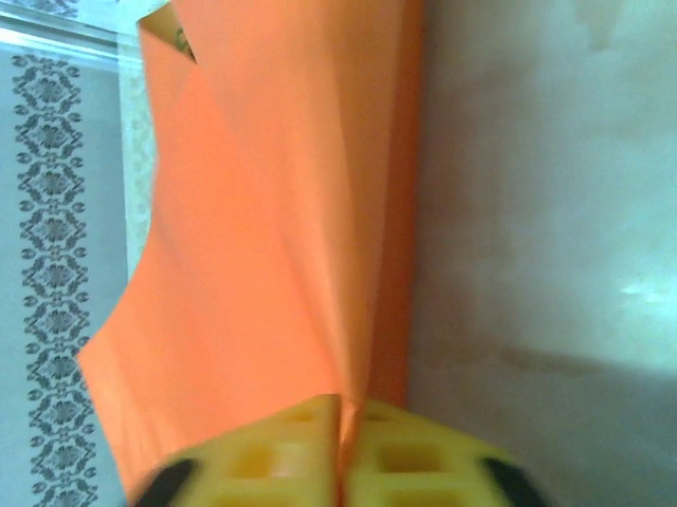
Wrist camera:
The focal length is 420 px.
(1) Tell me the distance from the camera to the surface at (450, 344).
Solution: 4.1in
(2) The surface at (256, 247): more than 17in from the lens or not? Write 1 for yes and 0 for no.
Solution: 0
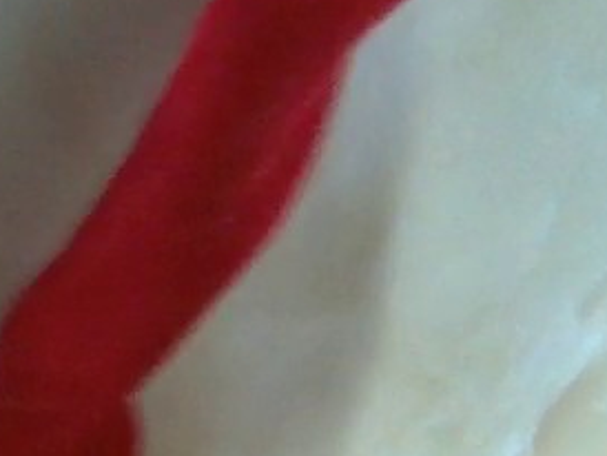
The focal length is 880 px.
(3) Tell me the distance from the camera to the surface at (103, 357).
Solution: 2.6in
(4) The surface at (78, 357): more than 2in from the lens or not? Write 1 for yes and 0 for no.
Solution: 1
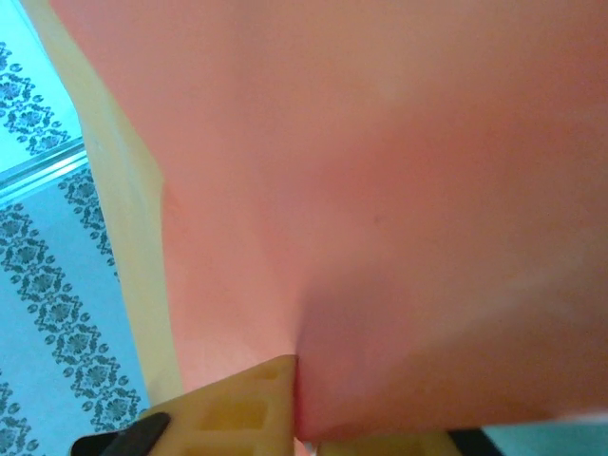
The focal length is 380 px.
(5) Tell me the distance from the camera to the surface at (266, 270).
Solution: 4.5in
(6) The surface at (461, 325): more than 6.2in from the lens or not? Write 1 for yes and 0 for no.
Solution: 0
